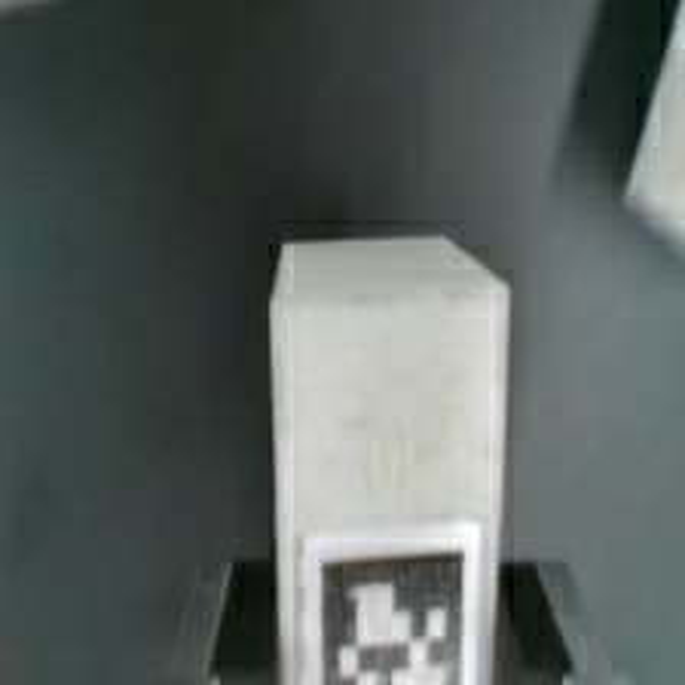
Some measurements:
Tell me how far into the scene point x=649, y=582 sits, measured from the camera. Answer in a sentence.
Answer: From where the picture was taken, point x=649, y=582 is about 13.3 centimeters away.
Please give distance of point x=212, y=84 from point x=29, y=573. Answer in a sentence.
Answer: Going straight from point x=212, y=84 to point x=29, y=573 covers 8.5 centimeters.
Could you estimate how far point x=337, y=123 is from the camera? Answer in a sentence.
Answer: The camera is separated from point x=337, y=123 by 11.4 centimeters.
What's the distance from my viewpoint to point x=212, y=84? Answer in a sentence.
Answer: The z-distance from the camera to point x=212, y=84 is 11.1 centimeters.
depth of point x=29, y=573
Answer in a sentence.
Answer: In camera coordinates, point x=29, y=573 has a depth of 12.4 centimeters.
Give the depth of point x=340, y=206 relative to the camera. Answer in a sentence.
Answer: Seen from the camera, point x=340, y=206 lies at a depth of 11.7 centimeters.
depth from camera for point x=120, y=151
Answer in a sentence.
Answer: From where the picture was taken, point x=120, y=151 is about 11.2 centimeters away.
